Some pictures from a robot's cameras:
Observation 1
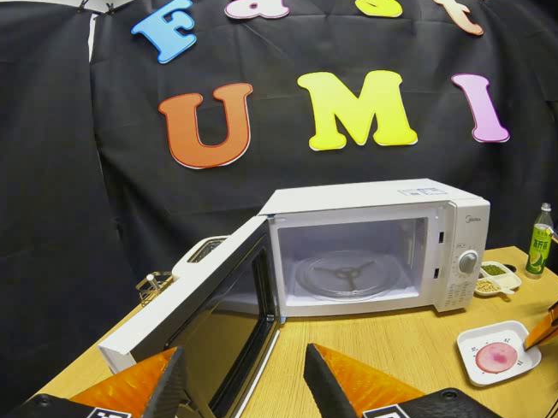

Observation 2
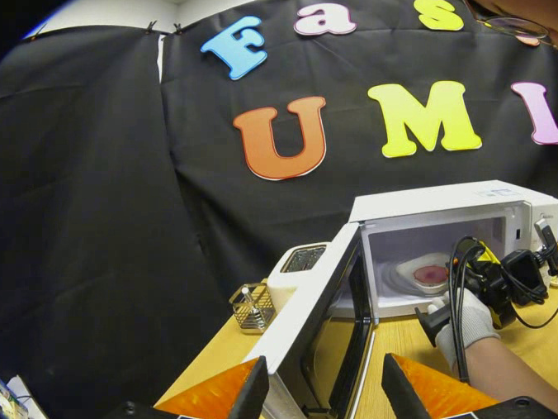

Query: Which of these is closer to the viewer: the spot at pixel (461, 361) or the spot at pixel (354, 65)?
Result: The spot at pixel (461, 361)
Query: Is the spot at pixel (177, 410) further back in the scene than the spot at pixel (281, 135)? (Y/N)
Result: N
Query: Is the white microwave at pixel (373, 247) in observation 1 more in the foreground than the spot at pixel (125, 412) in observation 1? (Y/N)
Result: N
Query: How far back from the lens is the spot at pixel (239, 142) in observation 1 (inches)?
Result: 31.5 in
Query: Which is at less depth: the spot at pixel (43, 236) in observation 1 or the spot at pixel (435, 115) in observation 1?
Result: The spot at pixel (43, 236) in observation 1
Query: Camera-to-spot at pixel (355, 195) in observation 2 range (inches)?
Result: 31.5 in
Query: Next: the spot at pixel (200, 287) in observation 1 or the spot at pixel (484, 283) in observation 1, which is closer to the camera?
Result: The spot at pixel (200, 287) in observation 1
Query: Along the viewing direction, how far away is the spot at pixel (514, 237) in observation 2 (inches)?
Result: 13.0 in
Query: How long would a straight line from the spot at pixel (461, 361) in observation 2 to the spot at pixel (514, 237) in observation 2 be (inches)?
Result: 12.6 in
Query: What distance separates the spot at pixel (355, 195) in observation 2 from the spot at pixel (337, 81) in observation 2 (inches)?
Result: 17.4 in
